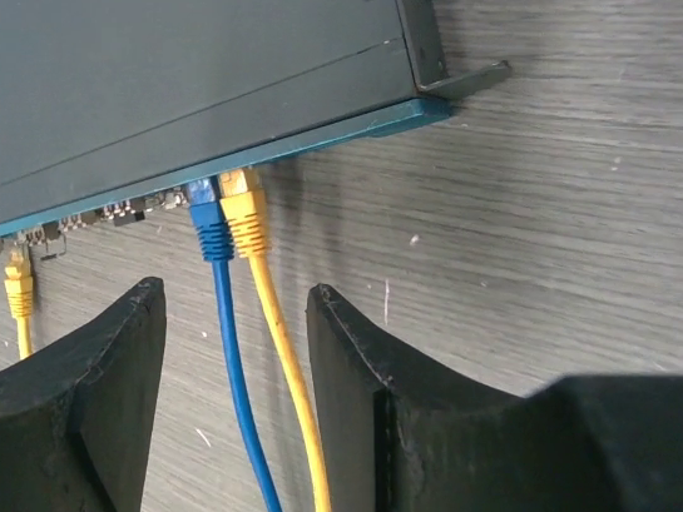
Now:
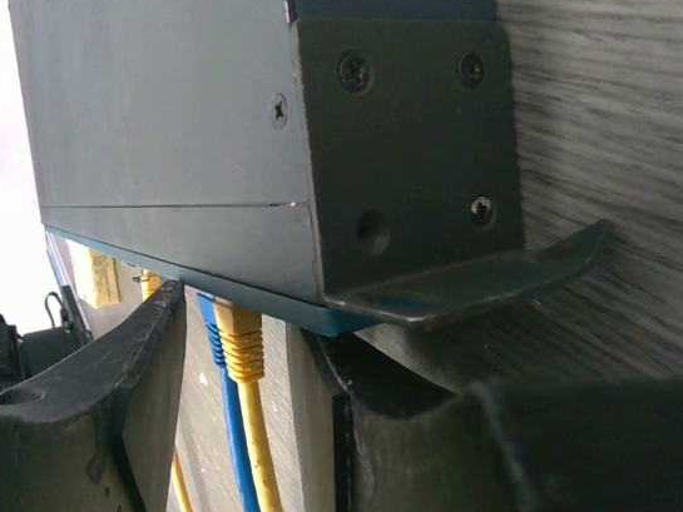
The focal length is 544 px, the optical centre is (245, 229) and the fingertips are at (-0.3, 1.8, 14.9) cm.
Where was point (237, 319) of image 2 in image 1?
[255, 198]
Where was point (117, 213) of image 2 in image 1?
[71, 165]
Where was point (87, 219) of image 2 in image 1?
out of view
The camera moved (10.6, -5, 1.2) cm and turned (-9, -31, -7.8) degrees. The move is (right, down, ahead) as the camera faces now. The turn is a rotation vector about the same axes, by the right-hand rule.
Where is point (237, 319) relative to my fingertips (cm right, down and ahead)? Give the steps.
Same point in image 1: (255, 198)
Lens distortion: small
Corrected for the turn = (255, 198) rotated by (9, 31, 7.8) degrees = (602, 120)
Disparity in x = 602 - 237 = 365 px
Pixels from centre = 602 - 245 = 357 px
Depth = (focal length · move right - pixels from centre · move ahead) / disparity = (544 · 10.6 - 357 · 1.2) / 365 = (5766.4 - 428.4) / 365 = 5338 / 365 = 14.6 cm
Right of the camera = (x - centre x) · depth / focal length = (237 - 245) · 14.6 / 544 = -0.2 cm
Down from the camera = (y - centre y) · depth / focal length = (319 - 229) · 14.6 / 544 = 2.4 cm
From the fingertips = (right, down, depth) - fingertips = (-0.2, 2.4, 14.6) - (-0.3, 1.8, 14.9) = (0.1, 0.6, -0.3) cm
Between the fingers? yes
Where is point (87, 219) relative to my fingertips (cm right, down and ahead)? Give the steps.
Same point in image 1: out of view, so can't triangulate
Estimated depth ≈ 24.9 cm
Right of the camera = (x - centre x) · depth / focal length = (87 - 245) · 24.9 / 544 = -7.2 cm
Down from the camera = (y - centre y) · depth / focal length = (219 - 229) · 24.9 / 544 = -0.5 cm
From the fingertips = (right, down, depth) - fingertips = (-7.2, -0.5, 24.9) - (-0.3, 1.8, 14.9) = (-6.9, -2.3, 10.0) cm
Between the fingers? no
